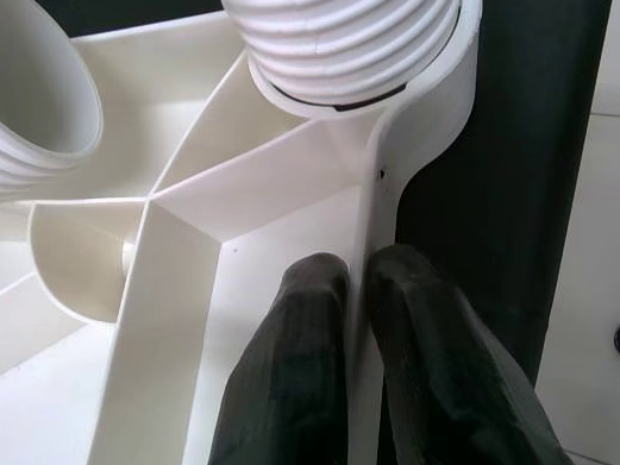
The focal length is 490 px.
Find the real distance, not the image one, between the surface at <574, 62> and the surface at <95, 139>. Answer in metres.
0.149 m
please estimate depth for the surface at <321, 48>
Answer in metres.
0.095 m
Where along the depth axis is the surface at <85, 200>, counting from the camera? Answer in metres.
0.155 m
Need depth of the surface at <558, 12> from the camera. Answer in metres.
0.147 m
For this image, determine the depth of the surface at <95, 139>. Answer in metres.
0.154 m
